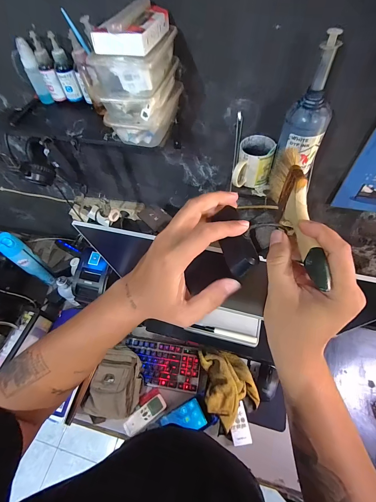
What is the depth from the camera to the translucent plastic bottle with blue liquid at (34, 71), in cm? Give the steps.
Edges: (18, 37), (46, 104)
True size parallel to the image plane ≈ 16.8 cm
Size in the image = √((46 − 18)² + (104 − 37)²) = 73 px
Focal length ≈ 250 px
Depth = focal length × true size ÷ size in the image = 250 × 16.8 ÷ 73 = 57.5 cm
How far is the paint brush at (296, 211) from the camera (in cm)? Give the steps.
Edges: (286, 148), (321, 291)
True size parallel to the image plane ≈ 16.3 cm
Size in the image = √((321 − 286)² + (291 − 148)²) = 147 px
Depth = focal length × true size ÷ size in the image = 250 × 16.3 ÷ 147 = 27.7 cm
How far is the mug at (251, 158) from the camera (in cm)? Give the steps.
Edges: (261, 135), (247, 187)
True size parallel to the image plane ≈ 13.3 cm
Size in the image = √((261 − 247)² + (187 − 135)²) = 54 px
Depth = focal length × true size ÷ size in the image = 250 × 13.3 ÷ 54 = 61.6 cm
